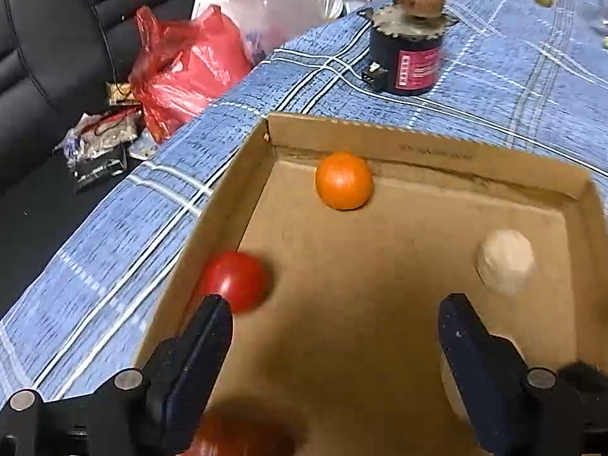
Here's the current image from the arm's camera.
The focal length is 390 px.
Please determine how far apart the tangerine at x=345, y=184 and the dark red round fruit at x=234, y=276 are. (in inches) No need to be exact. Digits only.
3
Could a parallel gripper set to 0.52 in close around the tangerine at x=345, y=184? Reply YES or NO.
NO
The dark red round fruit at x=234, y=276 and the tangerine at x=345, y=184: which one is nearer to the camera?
dark red round fruit
